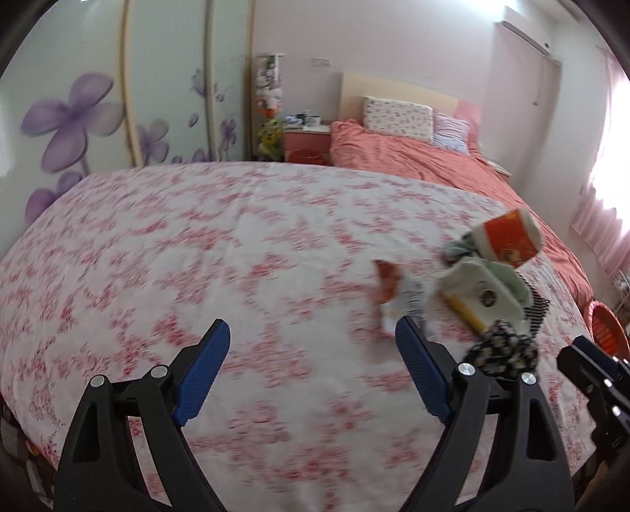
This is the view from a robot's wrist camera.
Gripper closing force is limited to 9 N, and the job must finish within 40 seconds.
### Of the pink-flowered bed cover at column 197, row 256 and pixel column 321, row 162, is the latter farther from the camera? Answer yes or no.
Yes

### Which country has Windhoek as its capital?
Namibia

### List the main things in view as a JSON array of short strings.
["white surface cover with a red-pink floral pattern", "orange and white cup", "small pile of mixed items", "black and white patterned fabric item", "bed with salmon-pink cover", "pillows", "bedside table", "tall narrow stand with toys", "pale panels with purple flowers", "wall-mounted air conditioner", "pink curtain", "orange-red basket", "black gripper fingers with blue pads"]

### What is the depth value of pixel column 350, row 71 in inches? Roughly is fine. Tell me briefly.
The depth is 70 in.

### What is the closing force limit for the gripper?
9 N

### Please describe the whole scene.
A bedroom is seen over a wide surface covered in white fabric with a red-pink floral print, with a small pile of items including an orange and white cup on its right side. Behind it is a bed with a salmon-pink cover and pillows, next to pale panels decorated with purple flowers and a bright window with a pink curtain. Black gripper fingers with blue pads reach in from the bottom edge.

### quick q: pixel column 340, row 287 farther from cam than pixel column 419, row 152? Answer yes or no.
No

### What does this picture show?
It shows a bedroom from a gripper's point of view, with a few small items on a floral-covered surface in front and a salmon-pink bed behind.

